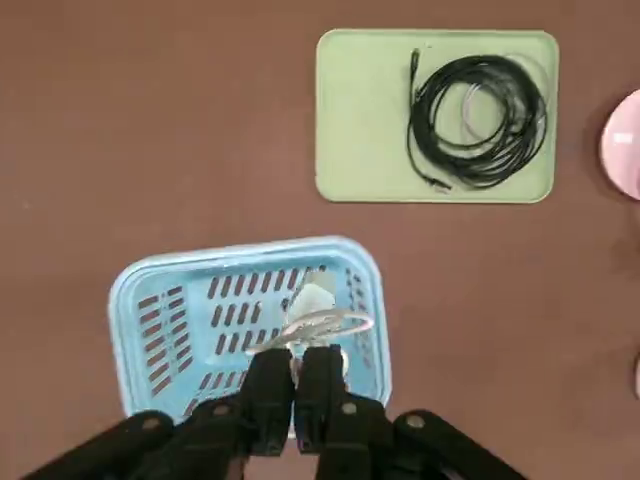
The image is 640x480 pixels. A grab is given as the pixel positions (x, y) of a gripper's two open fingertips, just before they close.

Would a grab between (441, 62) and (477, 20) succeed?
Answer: No

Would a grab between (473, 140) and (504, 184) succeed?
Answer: Yes

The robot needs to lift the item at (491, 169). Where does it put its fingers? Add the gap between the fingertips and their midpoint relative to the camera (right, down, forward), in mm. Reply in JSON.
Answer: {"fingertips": [[483, 132], [510, 181]], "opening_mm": 90, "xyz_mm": [278, -139, 614]}

